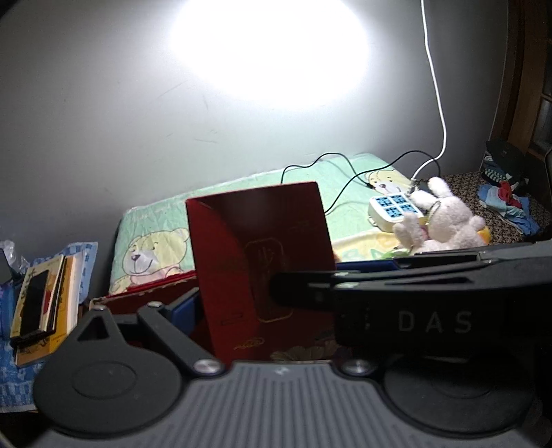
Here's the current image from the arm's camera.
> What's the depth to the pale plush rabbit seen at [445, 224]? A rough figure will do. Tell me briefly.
Close to 312 mm.
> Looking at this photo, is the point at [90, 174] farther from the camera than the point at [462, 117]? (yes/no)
No
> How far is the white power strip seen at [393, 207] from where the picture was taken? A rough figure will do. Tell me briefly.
Roughly 500 mm from the viewpoint.
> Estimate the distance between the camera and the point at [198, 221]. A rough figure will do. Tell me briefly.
Estimated at 122 mm.
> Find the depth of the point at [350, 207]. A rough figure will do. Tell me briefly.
About 550 mm.
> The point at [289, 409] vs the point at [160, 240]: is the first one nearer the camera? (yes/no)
Yes
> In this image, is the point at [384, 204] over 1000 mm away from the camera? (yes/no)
No
